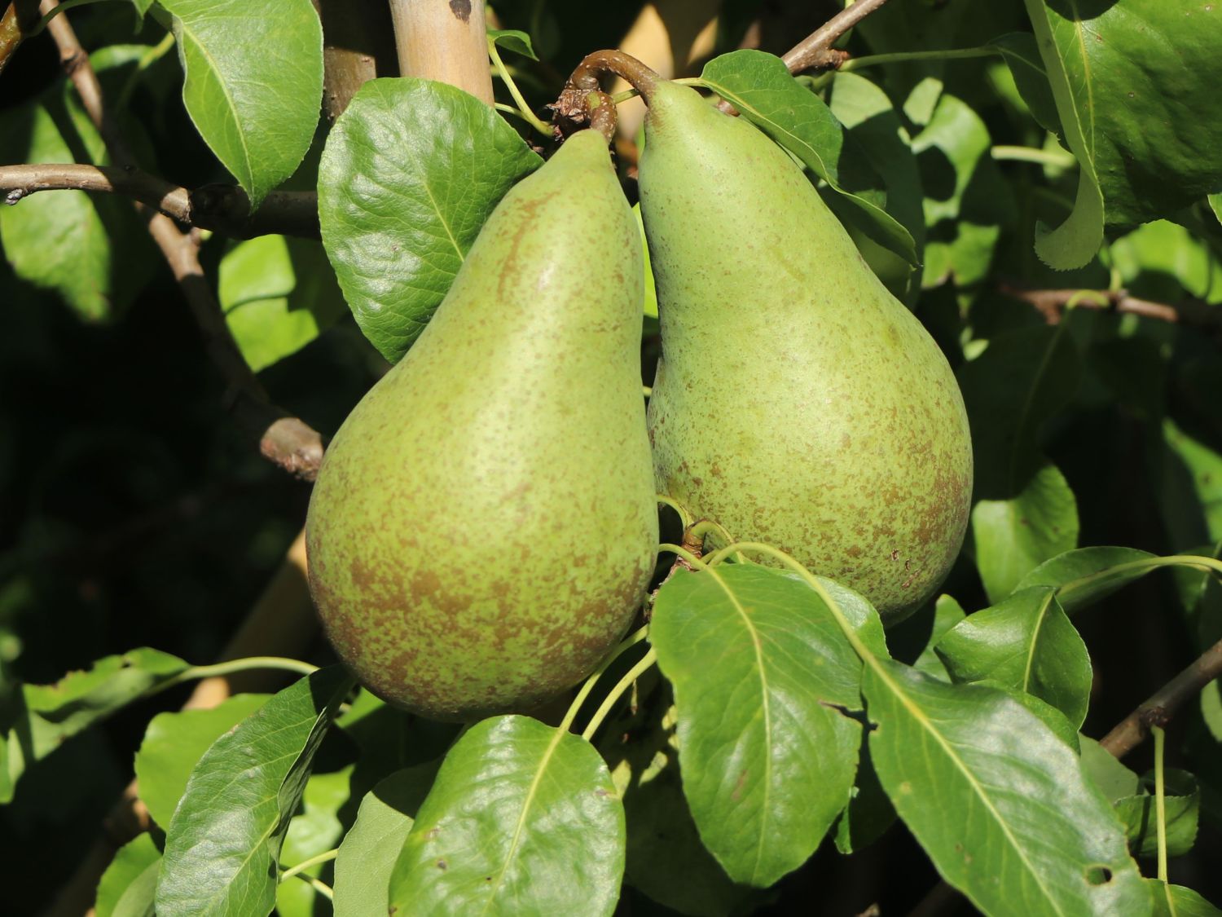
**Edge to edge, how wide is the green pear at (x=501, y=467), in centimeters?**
6 centimeters

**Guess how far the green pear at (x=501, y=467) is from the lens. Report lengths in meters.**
0.32 meters

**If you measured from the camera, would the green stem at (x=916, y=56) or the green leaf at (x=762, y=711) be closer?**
the green leaf

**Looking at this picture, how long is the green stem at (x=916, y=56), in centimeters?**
4 centimeters

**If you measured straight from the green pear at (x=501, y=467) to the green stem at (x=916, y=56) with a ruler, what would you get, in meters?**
0.16 meters

